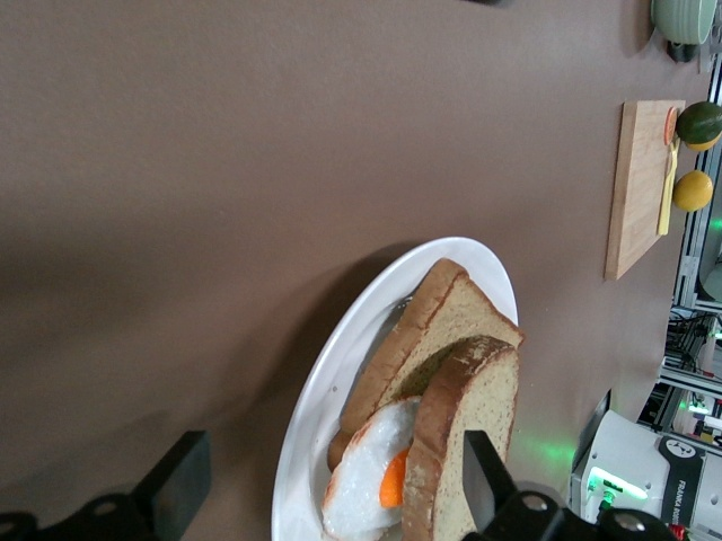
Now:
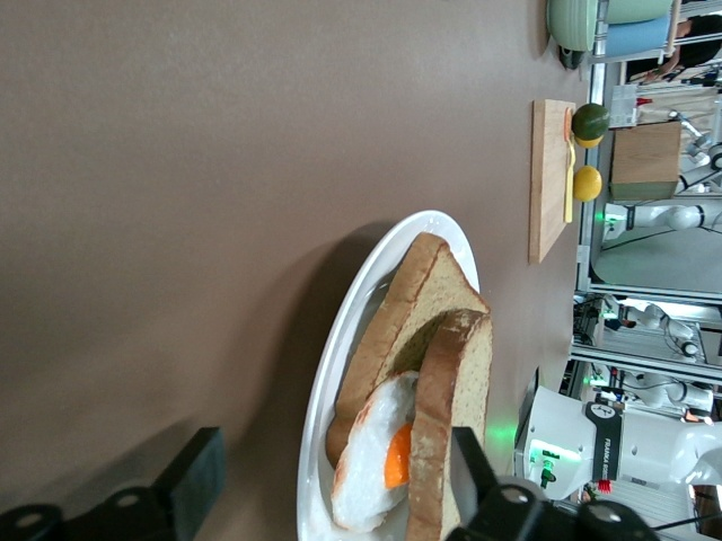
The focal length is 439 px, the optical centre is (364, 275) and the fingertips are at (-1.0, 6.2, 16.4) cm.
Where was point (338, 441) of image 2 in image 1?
[338, 455]
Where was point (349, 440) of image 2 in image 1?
[343, 457]
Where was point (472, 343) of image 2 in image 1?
[483, 376]
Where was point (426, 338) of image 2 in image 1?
[442, 364]
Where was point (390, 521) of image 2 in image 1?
[392, 536]
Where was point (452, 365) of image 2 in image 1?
[453, 399]
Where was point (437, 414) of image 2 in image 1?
[432, 445]
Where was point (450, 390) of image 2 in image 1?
[447, 424]
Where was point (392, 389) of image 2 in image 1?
[394, 412]
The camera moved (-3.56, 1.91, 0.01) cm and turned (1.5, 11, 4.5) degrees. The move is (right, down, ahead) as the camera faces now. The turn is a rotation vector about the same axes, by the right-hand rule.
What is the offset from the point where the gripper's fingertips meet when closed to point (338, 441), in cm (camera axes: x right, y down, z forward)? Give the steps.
In image 1: (338, 455)
Lens distortion: small
Without the rotation = (338, 455) rotated by (-1.5, -11, -4.5) degrees = (266, 479)
Disparity in x = 266 - 338 = -72 px
Pixels from centre = 266 - 364 = -98 px
Depth = (focal length * move right - pixels from centre * move ahead) / disparity = (439 * (-3.56) - (-98) * 0.01) / (-72) = (-1562.84 - (-0.98)) / (-72) = -1561.86 / (-72) = 21.7 cm
Right of the camera = (x - centre x) * depth / focal length = (338 - 364) * 21.7 / 439 = -1.3 cm
Down from the camera = (y - centre y) * depth / focal length = (441 - 275) * 21.7 / 439 = 8.2 cm
From the fingertips = (right, down, depth) - fingertips = (-1.3, 8.2, 21.7) - (-1.0, 6.2, 16.4) = (-0.3, 2.0, 5.3) cm
If I closed now, would that point be between the fingertips? no
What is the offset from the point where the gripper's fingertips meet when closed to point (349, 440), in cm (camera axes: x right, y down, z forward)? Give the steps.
In image 1: (343, 457)
Lens distortion: small
Without the rotation = (343, 457) rotated by (-1.5, -11, -4.5) degrees = (272, 480)
Disparity in x = 272 - 349 = -77 px
Pixels from centre = 272 - 364 = -92 px
Depth = (focal length * move right - pixels from centre * move ahead) / disparity = (439 * (-3.56) - (-92) * 0.01) / (-77) = (-1562.84 - (-0.92)) / (-77) = -1561.92 / (-77) = 20.3 cm
Right of the camera = (x - centre x) * depth / focal length = (349 - 364) * 20.3 / 439 = -0.7 cm
Down from the camera = (y - centre y) * depth / focal length = (440 - 275) * 20.3 / 439 = 7.6 cm
From the fingertips = (right, down, depth) - fingertips = (-0.7, 7.6, 20.3) - (-1.0, 6.2, 16.4) = (0.3, 1.4, 3.9) cm
If I closed now, would that point be between the fingertips? no
